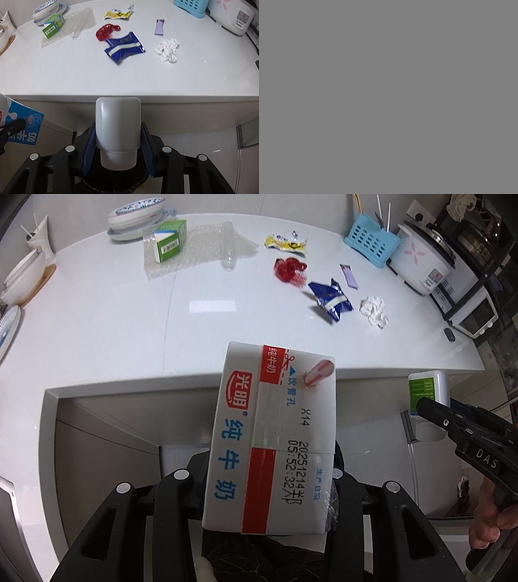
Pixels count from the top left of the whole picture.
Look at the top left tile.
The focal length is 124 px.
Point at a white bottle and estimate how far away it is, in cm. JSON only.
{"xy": [117, 125], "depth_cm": 10.0}
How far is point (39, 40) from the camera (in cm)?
38.9
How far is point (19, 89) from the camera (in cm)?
28.9
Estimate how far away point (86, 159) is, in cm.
7.2
